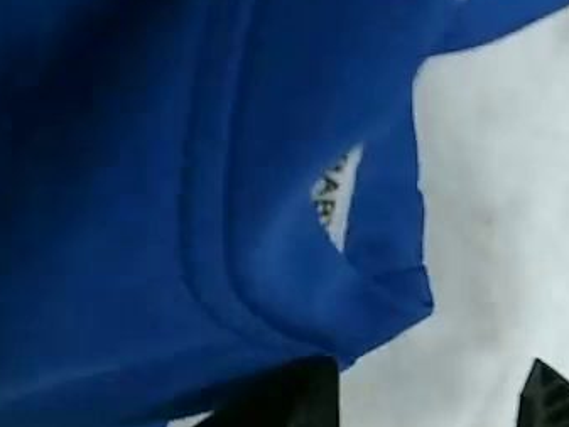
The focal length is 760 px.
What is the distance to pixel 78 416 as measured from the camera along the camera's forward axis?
13.0cm

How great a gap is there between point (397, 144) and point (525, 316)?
0.037 metres

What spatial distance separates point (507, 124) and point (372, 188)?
0.081 ft

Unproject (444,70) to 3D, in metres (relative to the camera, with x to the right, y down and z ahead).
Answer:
(0.026, -0.023, 0.124)

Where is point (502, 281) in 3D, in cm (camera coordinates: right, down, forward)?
(3.7, 1.1, 12.7)

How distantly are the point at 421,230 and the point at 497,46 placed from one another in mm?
32

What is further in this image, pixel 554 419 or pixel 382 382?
pixel 382 382

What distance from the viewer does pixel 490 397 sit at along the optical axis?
12.9 centimetres

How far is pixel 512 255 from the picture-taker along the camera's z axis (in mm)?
126

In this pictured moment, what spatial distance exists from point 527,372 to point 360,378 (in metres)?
0.029

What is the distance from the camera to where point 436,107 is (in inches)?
4.90

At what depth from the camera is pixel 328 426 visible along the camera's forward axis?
0.399ft

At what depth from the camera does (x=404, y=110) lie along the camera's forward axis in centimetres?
12.2

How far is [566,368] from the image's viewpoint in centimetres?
12.8

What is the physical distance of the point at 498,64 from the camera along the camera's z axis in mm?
123

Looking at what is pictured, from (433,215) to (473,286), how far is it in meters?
0.014

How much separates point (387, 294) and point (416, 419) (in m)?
0.024

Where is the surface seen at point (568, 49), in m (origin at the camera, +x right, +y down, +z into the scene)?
(0.046, -0.027, 0.122)

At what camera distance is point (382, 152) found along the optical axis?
0.410ft
